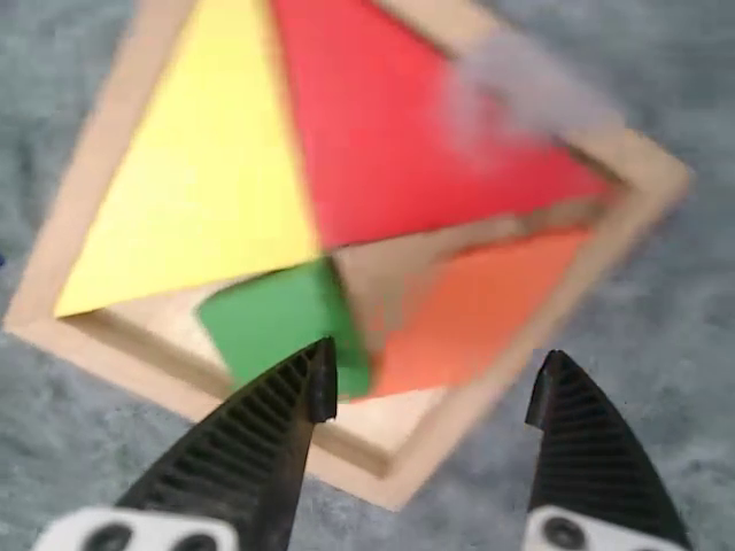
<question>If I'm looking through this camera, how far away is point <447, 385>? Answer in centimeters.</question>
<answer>14.0 centimeters</answer>
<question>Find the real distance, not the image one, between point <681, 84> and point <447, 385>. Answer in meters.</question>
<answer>0.092 meters</answer>
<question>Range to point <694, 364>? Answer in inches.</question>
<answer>5.8 inches</answer>
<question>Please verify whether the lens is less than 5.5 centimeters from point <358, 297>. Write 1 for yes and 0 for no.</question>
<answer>0</answer>
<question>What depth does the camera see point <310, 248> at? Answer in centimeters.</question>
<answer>12.4 centimeters</answer>
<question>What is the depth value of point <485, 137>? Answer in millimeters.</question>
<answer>114 millimeters</answer>
